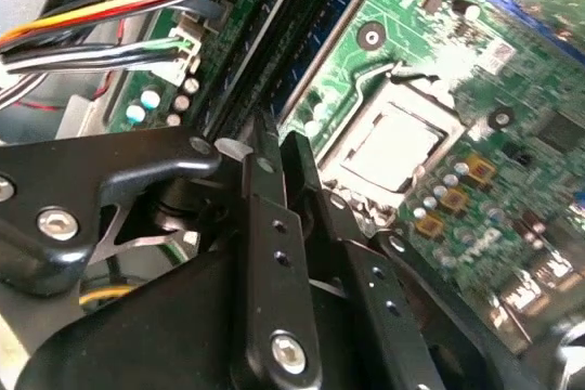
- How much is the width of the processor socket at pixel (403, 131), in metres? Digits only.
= 0.055
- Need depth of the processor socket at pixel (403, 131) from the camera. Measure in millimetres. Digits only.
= 192
